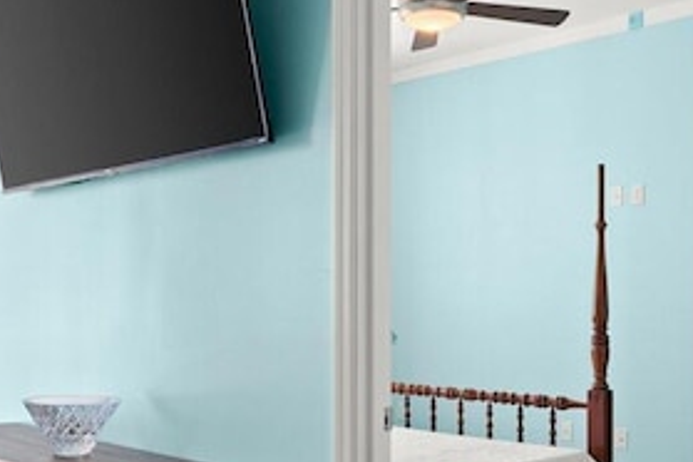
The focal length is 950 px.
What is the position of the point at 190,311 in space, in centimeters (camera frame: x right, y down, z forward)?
(-42, 22, 251)

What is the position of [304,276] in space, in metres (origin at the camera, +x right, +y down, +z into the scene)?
(-0.10, 0.11, 2.18)

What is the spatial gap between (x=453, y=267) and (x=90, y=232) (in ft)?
10.9

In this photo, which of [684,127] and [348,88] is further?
[684,127]

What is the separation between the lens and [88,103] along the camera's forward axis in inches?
106

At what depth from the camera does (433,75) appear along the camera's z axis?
19.9 feet

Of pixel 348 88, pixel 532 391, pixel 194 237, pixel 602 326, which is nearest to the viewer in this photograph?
pixel 348 88

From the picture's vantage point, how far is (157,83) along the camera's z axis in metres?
2.43

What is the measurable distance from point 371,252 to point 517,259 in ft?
11.8

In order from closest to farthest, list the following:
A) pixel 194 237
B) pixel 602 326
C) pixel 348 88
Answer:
pixel 348 88 → pixel 194 237 → pixel 602 326

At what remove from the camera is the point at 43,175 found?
2.99 meters

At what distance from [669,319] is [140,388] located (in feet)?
10.3

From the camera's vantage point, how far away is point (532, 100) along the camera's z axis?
5.54 m

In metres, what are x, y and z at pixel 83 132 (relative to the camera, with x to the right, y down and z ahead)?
(-0.77, -0.29, 2.75)

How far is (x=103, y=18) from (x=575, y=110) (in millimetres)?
3368

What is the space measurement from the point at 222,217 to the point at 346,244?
0.48m

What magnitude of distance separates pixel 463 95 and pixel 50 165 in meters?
3.44

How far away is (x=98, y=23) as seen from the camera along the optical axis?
101 inches

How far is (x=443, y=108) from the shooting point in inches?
236

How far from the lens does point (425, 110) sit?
20.0 ft

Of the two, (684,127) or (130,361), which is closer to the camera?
(130,361)

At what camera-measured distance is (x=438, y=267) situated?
601 cm
